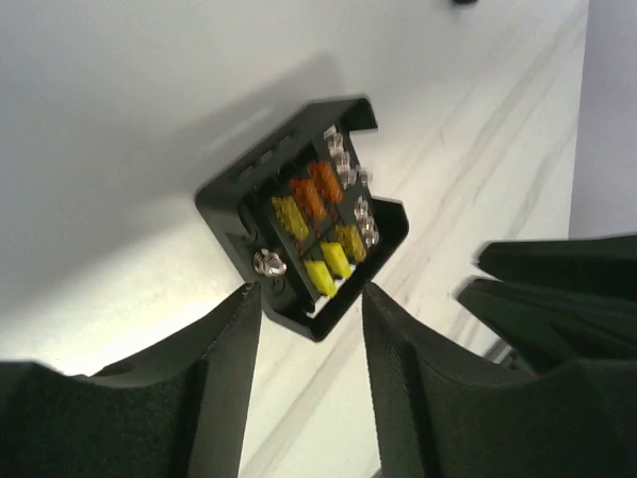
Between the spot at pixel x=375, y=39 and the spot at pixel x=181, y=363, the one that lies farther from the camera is the spot at pixel x=375, y=39.
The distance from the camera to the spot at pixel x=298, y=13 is 8 inches.
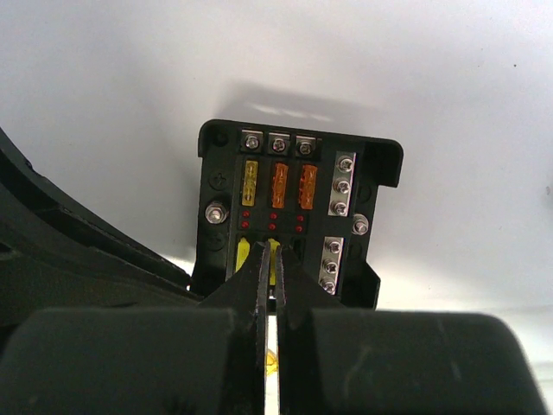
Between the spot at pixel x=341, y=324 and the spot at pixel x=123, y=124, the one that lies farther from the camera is the spot at pixel x=123, y=124.
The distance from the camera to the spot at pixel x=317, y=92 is 6 inches.
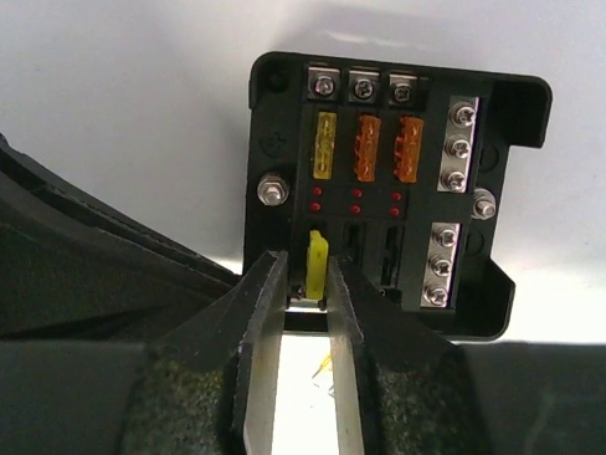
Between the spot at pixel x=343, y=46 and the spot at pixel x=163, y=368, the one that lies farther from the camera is the spot at pixel x=343, y=46.
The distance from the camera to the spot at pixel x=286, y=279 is 6 inches.
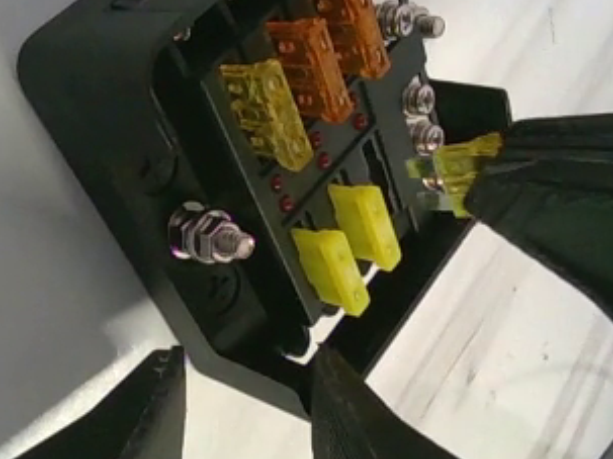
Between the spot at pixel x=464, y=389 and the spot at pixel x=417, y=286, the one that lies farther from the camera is the spot at pixel x=464, y=389.
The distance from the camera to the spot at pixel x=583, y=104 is 12 inches.
